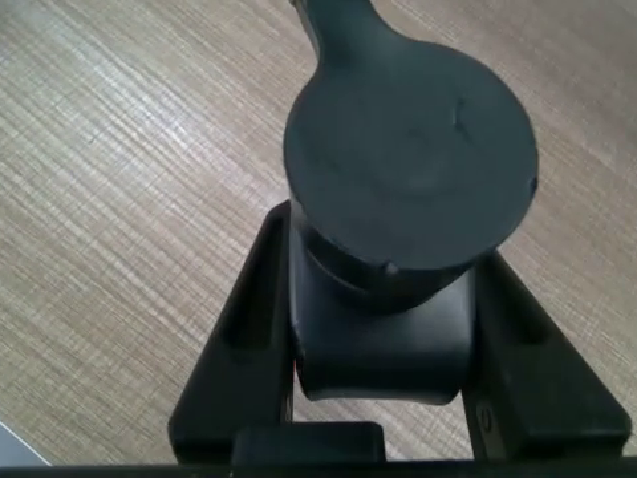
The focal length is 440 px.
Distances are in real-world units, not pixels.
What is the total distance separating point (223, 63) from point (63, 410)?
0.509ft

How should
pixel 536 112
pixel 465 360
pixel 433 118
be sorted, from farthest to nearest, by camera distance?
pixel 536 112
pixel 465 360
pixel 433 118

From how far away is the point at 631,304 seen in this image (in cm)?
19.7

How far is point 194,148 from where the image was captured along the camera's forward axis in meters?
0.18

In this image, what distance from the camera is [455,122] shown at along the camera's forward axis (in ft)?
0.20

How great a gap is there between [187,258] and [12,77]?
108mm

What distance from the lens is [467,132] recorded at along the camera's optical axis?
6.0 centimetres

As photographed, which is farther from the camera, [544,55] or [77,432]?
[544,55]

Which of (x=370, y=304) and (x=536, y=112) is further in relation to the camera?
(x=536, y=112)

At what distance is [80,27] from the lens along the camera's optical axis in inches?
7.60

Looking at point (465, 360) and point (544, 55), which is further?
point (544, 55)

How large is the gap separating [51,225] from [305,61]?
13.1 centimetres

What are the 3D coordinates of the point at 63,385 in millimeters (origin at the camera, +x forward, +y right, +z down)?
(153, -90, 52)

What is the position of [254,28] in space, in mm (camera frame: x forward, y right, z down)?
(208, -31, -101)

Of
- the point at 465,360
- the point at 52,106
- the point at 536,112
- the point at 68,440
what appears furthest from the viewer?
the point at 536,112

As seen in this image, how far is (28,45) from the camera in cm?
18.6

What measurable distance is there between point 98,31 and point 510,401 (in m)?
0.22

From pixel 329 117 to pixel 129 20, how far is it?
0.18 meters

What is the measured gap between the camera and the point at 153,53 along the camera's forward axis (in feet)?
0.64

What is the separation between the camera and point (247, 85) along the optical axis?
197 millimetres

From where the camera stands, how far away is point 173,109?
0.616 feet

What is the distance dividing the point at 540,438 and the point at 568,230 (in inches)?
6.53

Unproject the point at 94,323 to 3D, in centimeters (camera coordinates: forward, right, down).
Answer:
(15.9, -8.2, 3.1)
